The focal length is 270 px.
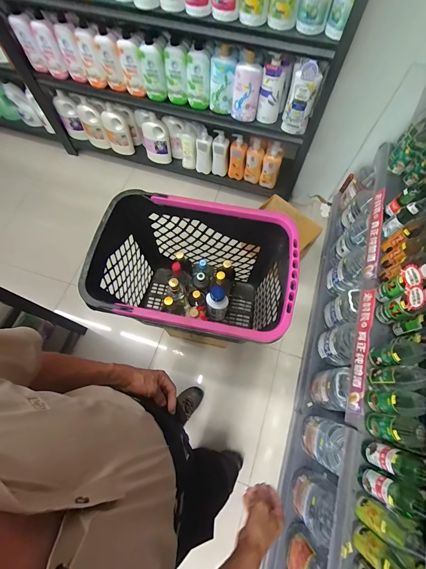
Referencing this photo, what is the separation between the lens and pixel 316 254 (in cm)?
157.8

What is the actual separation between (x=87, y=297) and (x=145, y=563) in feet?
1.794

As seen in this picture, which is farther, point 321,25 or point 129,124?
point 129,124

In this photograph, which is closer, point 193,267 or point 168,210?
point 168,210

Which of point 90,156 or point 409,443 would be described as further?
point 90,156

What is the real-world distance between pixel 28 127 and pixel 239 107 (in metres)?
1.487

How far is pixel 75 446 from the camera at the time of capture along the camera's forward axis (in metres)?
0.257

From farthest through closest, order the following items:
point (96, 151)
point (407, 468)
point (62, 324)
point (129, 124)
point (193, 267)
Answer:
point (96, 151)
point (129, 124)
point (62, 324)
point (193, 267)
point (407, 468)

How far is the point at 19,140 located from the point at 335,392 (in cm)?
244.4

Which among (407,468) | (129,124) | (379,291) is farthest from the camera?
(129,124)

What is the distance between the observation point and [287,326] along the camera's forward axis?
66.1 centimetres

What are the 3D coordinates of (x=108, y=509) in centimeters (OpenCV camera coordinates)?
(-9.0, 19.3, 22.8)

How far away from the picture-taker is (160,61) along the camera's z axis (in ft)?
3.494

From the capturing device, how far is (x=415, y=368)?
67.2 cm

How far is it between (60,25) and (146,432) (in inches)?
63.39

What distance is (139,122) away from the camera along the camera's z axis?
150.8 cm

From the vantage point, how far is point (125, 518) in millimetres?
243

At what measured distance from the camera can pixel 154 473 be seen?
331 millimetres

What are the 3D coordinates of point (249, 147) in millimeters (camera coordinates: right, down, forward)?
(193, -720, 1398)

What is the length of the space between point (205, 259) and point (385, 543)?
2.971 feet

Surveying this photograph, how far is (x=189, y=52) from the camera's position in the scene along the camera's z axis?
3.398ft

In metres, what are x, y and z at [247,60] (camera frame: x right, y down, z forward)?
(0.135, -0.867, 1.028)

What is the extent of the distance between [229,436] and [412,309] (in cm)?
93.6
